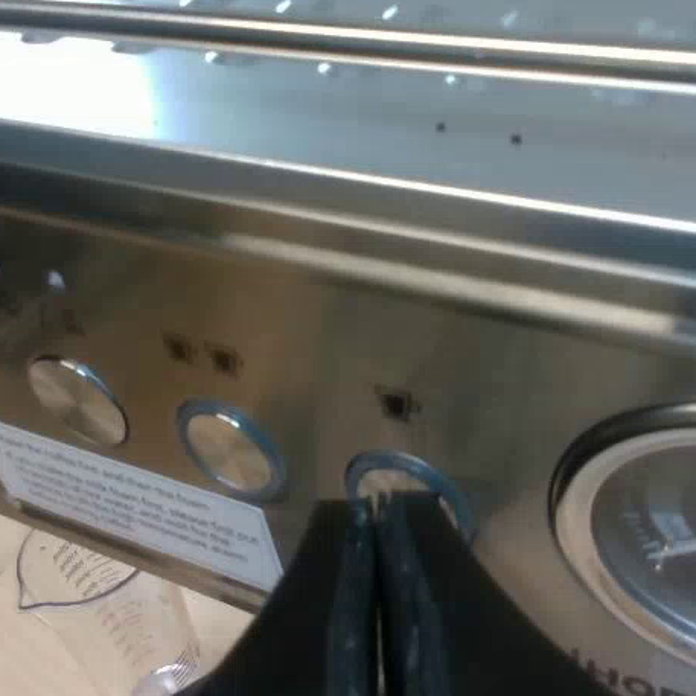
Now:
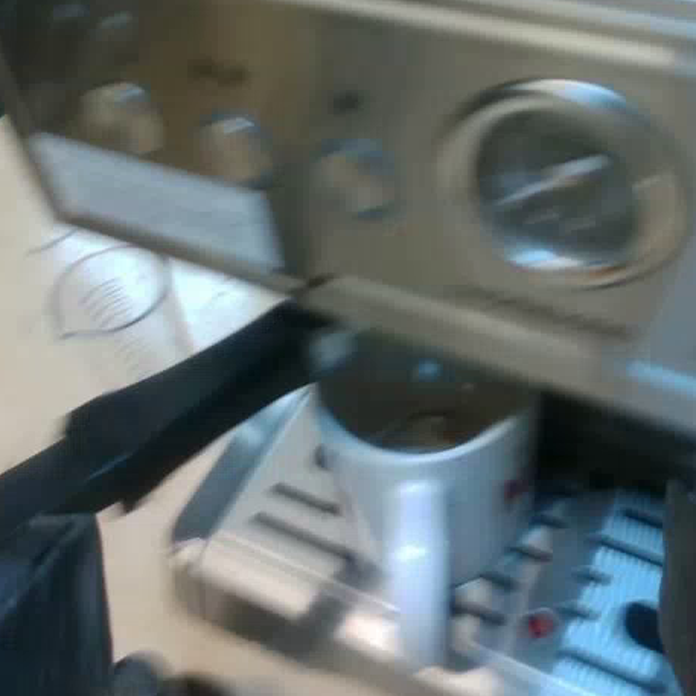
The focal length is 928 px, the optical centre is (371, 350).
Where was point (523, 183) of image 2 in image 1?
[685, 532]
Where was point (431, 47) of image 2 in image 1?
[538, 341]
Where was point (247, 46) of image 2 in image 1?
[244, 323]
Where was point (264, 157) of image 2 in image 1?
[267, 466]
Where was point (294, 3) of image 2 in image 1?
[316, 270]
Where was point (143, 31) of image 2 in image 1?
[94, 297]
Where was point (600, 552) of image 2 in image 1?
out of view
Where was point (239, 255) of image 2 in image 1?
[233, 578]
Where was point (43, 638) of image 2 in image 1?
on the gripper
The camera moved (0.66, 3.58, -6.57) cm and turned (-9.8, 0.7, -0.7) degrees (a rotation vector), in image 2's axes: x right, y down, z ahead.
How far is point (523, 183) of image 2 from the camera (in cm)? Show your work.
In image 1: (685, 532)
Lens distortion: small
Corrected for the turn = (685, 532) rotated by (9.8, -0.7, 0.7) degrees = (665, 374)
Disparity in y = 374 - 183 = 191 px
Pixels from centre = 374 - 350 = 24 px
Depth = (focal length * move down - pixels from centre * move ahead) / disparity = (928 * 3.58 - 24 * (-6.57)) / 191 = (3322.24 - (-157.68)) / 191 = 3479.92 / 191 = 18.2 cm
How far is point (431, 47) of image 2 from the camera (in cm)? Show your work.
In image 1: (538, 341)
Lens distortion: small
Corrected for the turn = (538, 341) rotated by (9.8, -0.7, 0.7) degrees = (530, 183)
Disparity in y = 183 - 47 = 136 px
Pixels from centre = 183 - 350 = -167 px
Depth = (focal length * move down - pixels from centre * move ahead) / disparity = (928 * 3.58 - (-167) * (-6.57)) / 136 = (3322.24 - 1097.19) / 136 = 2225.05 / 136 = 16.4 cm
